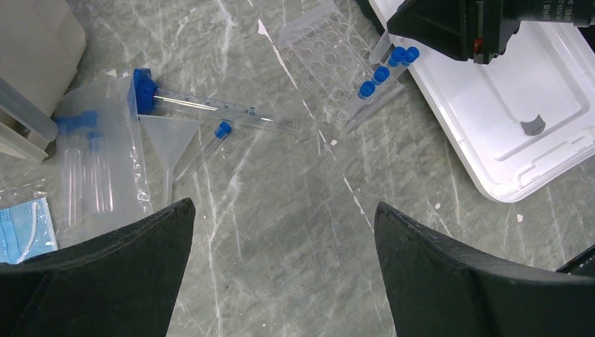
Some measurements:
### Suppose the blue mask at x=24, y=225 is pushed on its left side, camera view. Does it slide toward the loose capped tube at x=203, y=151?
yes

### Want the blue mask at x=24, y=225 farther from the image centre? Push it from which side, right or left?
right

